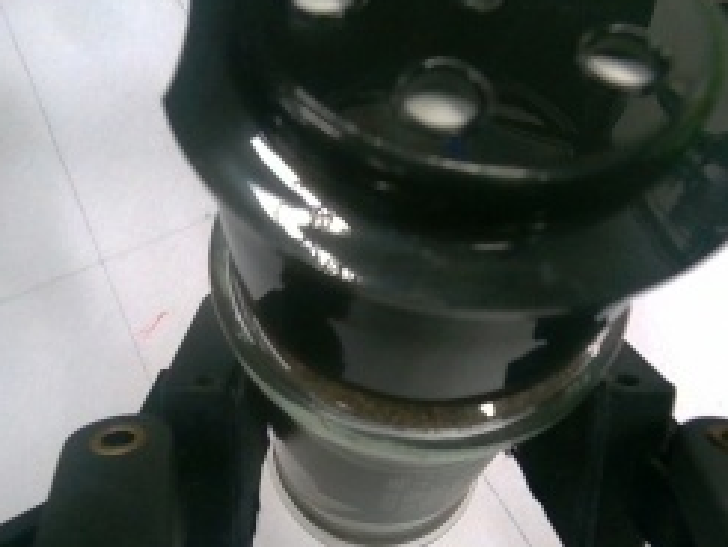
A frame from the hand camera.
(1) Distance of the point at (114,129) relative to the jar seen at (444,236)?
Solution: That's roughly 31.1 cm.
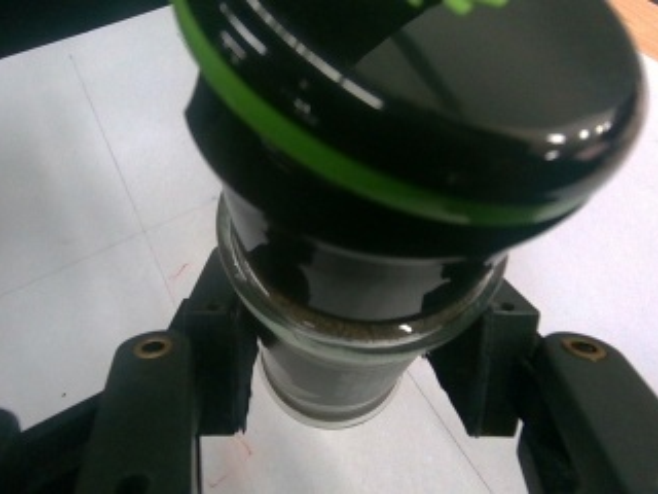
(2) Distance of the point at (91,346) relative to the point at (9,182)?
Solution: That's roughly 15.7 cm.
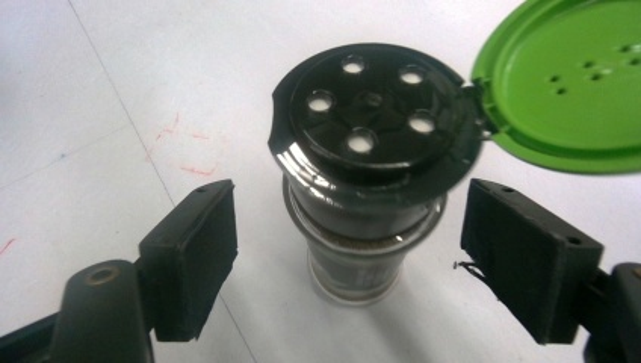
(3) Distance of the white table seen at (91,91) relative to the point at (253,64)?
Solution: That's roughly 10.9 cm.
